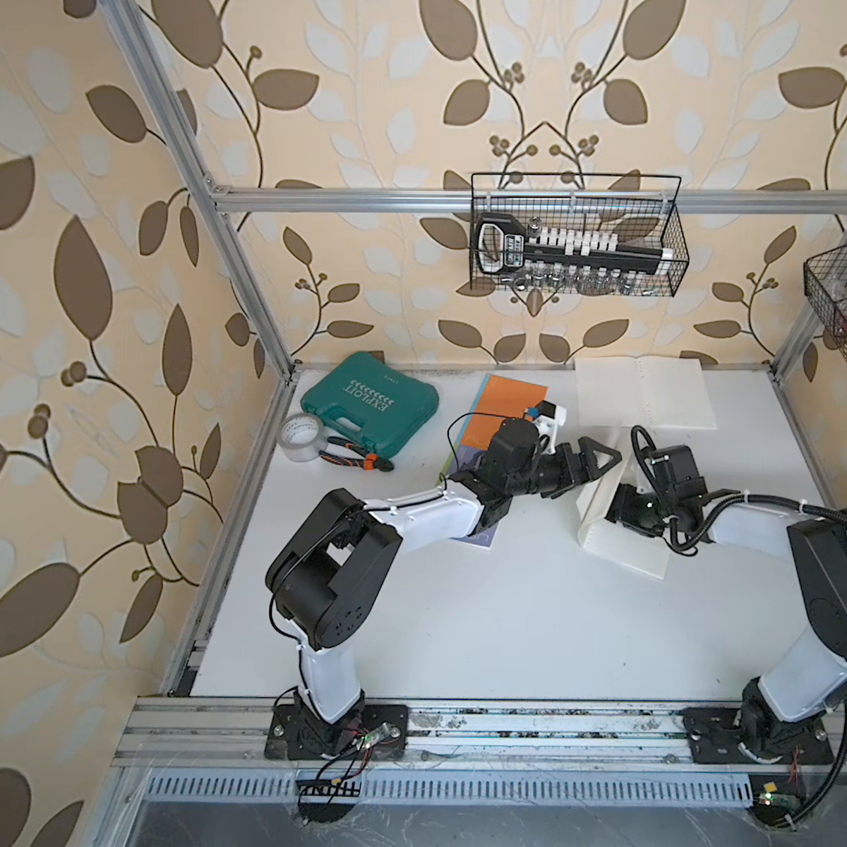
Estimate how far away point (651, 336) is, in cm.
119.8
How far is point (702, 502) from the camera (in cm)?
69.8
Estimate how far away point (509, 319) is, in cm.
116.3
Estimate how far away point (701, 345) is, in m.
1.21
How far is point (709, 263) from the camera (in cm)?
105.1
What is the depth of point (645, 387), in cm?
120.0
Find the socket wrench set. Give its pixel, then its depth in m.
(531, 257), 0.873 m
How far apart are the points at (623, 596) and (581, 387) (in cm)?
48.8
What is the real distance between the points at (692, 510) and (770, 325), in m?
0.67
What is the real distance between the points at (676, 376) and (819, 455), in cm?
34.6
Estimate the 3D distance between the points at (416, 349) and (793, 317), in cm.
85.9
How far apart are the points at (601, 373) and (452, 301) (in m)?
0.39
